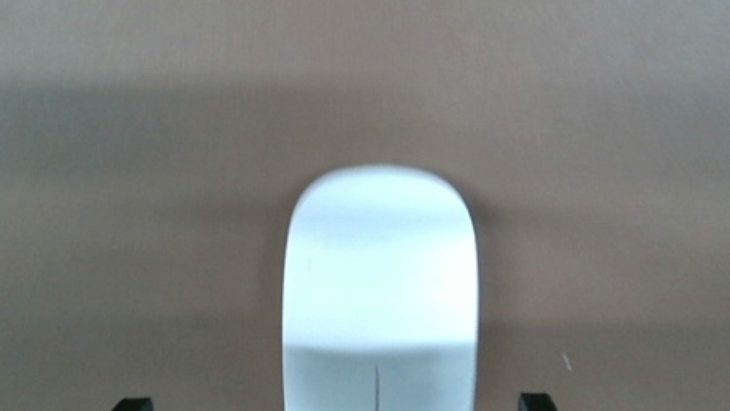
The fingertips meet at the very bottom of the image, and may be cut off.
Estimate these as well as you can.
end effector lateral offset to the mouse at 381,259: right 1.1 cm
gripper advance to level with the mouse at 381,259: 2.7 cm
